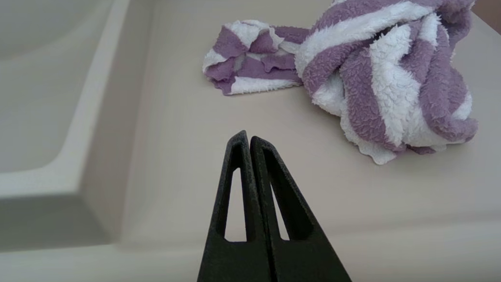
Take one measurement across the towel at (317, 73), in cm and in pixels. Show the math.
True span ≈ 19.1 cm
Edge pixels: (205, 75), (458, 72)
Span in pixels = √((458 - 205)² + (75 - 72)²) = 253 px
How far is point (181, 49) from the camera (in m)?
0.33
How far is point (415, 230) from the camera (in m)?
0.19
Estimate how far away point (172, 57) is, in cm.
32.3
